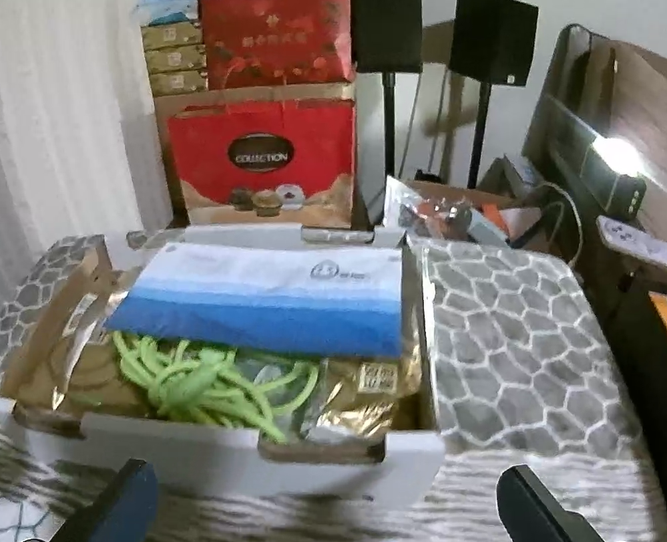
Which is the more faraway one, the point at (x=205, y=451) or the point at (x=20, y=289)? point at (x=20, y=289)
